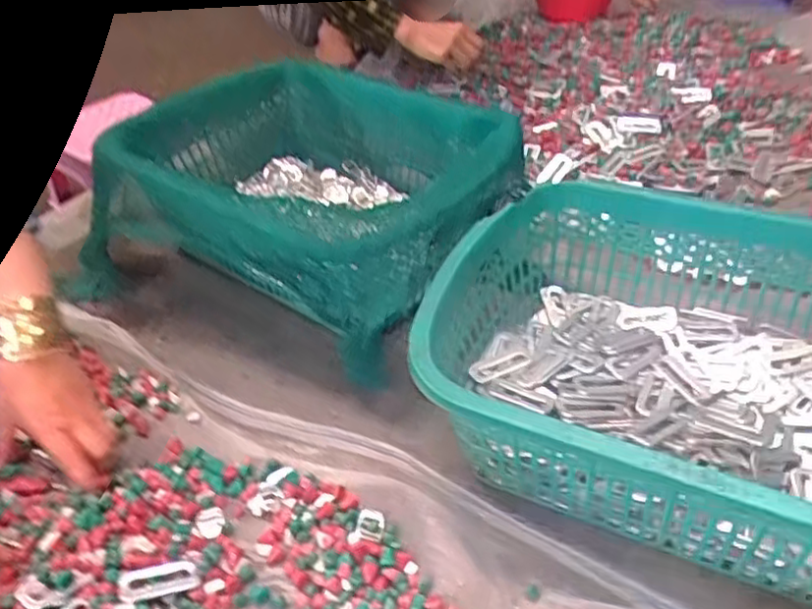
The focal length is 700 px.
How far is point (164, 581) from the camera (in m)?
0.542
